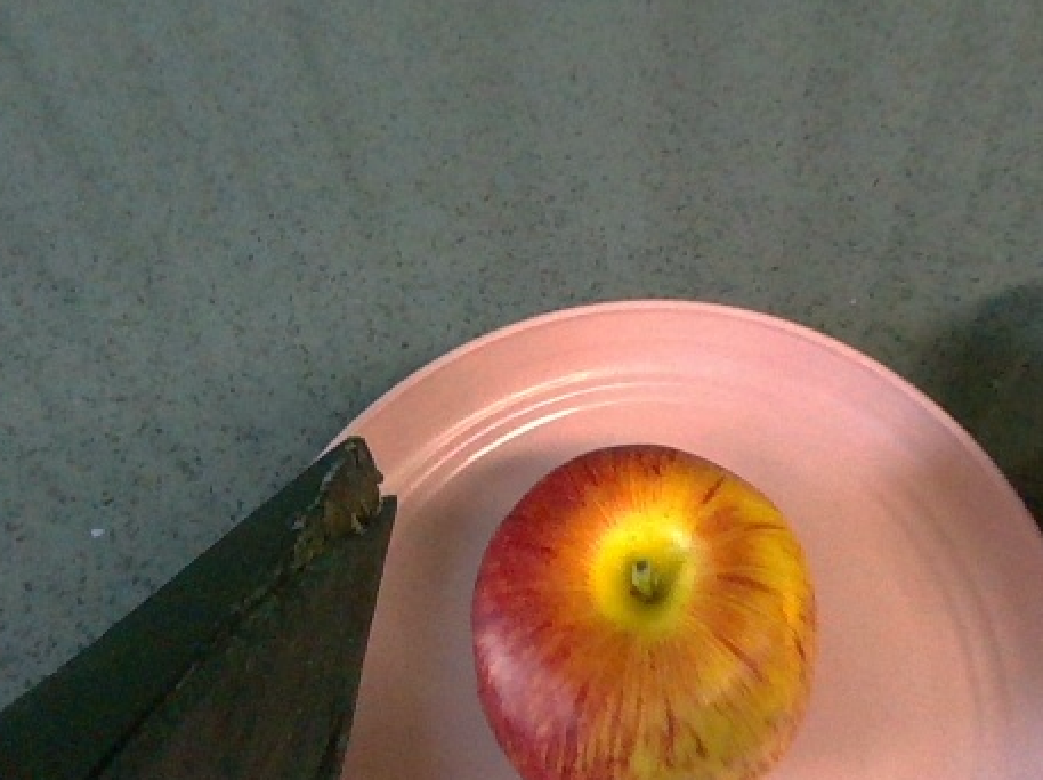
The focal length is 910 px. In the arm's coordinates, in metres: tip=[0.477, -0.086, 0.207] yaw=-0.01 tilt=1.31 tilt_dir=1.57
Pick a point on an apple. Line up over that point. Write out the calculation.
Apple: pixel (642, 598)
Going straight down, the gripper lands at: (705, 703)
Error right in the picture ≈ -0.011 m
Error up in the picture ≈ 0.019 m
Picture right, in the arm's axes = (cos(yaw), sin(yaw)) = (cos(-0.01), sin(-0.01)) = (1.000, -0.010)
Picture up, in the arm's axes = (-sin(yaw), cos(yaw)) = (0.010, 1.000)
Move = error right * picture right + error up * picture up = -0.011 * (1.000, -0.010) + 0.019 * (0.010, 1.000) = (-0.011, 0.019) m
Target = tip + move = (0.477, -0.086) + (-0.011, 0.019) = (0.466, -0.067) m
Distance to move = sqrt((-0.011)^2 + 0.019^2) = 0.022 m
Lined up before the move (within 0.02 m)? 0.022 >= 0.02, so no
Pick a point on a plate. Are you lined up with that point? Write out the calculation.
Plate: pixel (957, 673)
Going straight down, the gripper lands at: (705, 703)
Error right in the picture ≈ 0.064 m
Error up in the picture ≈ 0.027 m
Picture right, in the arm's axes = (cos(yaw), sin(yaw)) = (cos(-0.01), sin(-0.01)) = (1.000, -0.010)
Picture up, in the arm's axes = (-sin(yaw), cos(yaw)) = (0.010, 1.000)
Move = error right * picture right + error up * picture up = 0.064 * (1.000, -0.010) + 0.027 * (0.010, 1.000) = (0.064, 0.026) m
Target = tip + move = (0.477, -0.086) + (0.064, 0.026) = (0.541, -0.060) m
Distance to move = sqrt(0.064^2 + 0.026^2) = 0.069 m
Lined up (within 0.02 m)? 0.069 >= 0.02, so no
